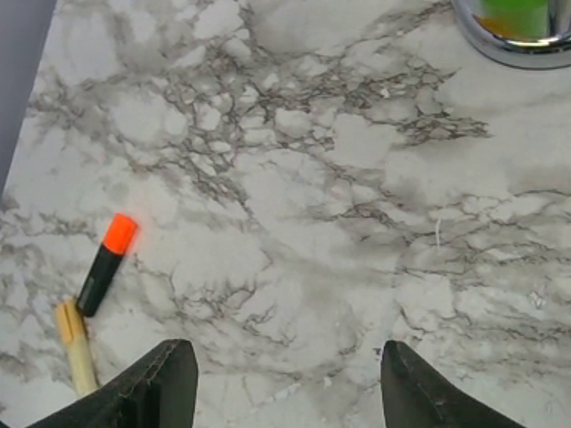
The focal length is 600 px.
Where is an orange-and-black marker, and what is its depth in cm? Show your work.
Location: (122, 230)
Opposite edges: (81, 312), (128, 217)
Size in the image = sqrt((128 - 81)^2 + (312 - 217)^2) = 106 px
Real size: about 10.6 cm
Depth = focal length * real size / size in the image = 600 * 10.6 / 106 = 60.0 cm
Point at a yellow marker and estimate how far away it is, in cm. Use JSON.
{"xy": [66, 315], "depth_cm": 59.3}
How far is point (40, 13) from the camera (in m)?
0.730
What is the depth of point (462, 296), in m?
0.407
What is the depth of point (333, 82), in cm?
48.4
